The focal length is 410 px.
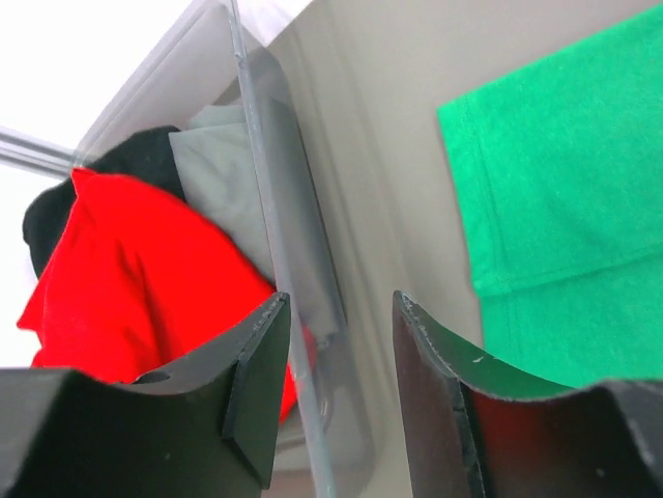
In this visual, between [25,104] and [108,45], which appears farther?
[25,104]

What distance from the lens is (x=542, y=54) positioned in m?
0.244

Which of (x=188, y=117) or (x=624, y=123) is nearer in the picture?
(x=624, y=123)

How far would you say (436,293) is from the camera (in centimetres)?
25.9

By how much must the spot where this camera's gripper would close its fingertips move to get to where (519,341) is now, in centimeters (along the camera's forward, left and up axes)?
(7.5, -10.1, -3.2)

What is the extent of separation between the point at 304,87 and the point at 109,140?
244 mm

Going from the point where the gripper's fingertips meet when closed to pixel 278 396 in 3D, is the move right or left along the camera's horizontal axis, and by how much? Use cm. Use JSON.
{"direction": "left", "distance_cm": 1.9}

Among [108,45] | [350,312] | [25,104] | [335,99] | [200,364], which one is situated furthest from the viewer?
[25,104]

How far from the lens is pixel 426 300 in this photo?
263 mm

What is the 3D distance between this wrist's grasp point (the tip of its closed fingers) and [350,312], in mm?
152

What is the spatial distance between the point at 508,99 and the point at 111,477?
27.3 cm

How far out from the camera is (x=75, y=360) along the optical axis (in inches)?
10.81

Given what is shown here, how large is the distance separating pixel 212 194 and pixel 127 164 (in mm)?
141

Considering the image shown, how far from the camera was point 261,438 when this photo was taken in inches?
3.89

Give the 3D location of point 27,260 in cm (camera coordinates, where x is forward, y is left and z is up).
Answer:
(41.6, 32.2, -1.2)

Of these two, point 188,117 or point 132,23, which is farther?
point 188,117

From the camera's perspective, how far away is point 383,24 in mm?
328

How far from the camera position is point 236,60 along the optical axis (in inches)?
11.11

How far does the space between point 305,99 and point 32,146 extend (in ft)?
1.054

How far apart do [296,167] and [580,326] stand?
0.708 feet

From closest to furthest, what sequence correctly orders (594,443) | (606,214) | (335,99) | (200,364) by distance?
1. (594,443)
2. (200,364)
3. (606,214)
4. (335,99)

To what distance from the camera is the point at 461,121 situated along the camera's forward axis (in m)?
0.267

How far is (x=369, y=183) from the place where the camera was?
1.012 feet

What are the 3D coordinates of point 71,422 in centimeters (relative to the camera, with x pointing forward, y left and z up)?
(3.7, 2.4, -1.6)

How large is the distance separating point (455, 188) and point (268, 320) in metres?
0.189

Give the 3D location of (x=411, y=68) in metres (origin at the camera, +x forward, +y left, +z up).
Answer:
(0.302, -0.056, 0.135)

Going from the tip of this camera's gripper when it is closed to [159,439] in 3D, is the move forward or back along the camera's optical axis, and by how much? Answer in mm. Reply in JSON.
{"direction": "back", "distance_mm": 97}
